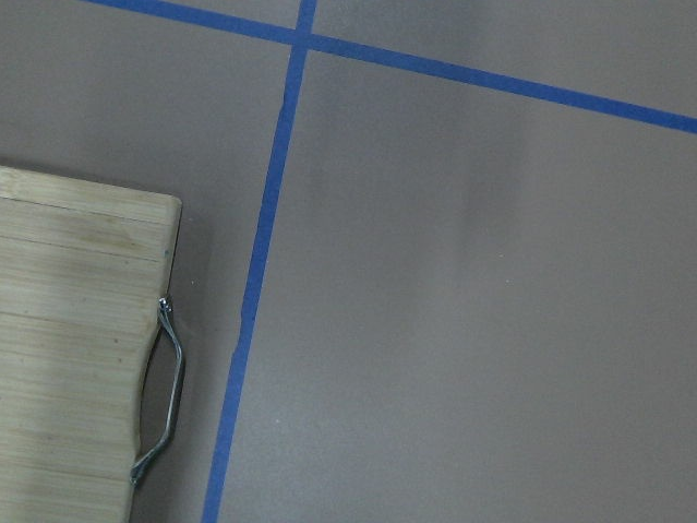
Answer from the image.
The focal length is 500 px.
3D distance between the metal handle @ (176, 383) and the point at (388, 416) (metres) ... 0.139
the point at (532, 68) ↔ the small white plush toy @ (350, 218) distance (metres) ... Not in frame
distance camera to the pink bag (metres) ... No pink bag in this image
